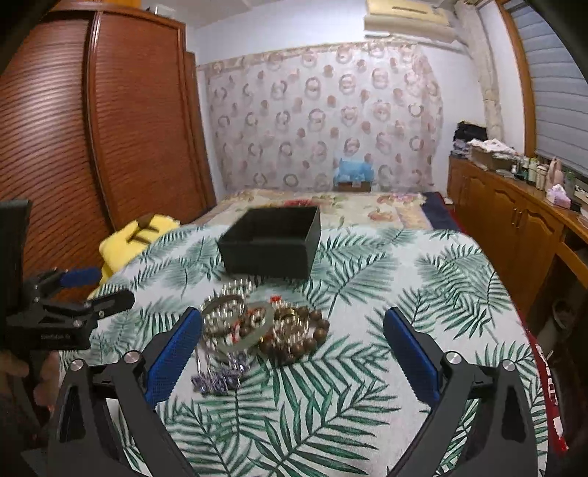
[request] distance camera the point at 311,397
Answer in m.
[reply] 0.16 metres
[request] Tell me how far it is between the point at 479,189 and the point at 126,174. Answer in m.
[reply] 2.23 metres
[request] More than 4 metres between the camera and the point at 255,139? True or false?
[reply] false
[request] Which sits closer to the camera, the point at 227,80 or the point at 464,196, in this frame?
[reply] the point at 464,196
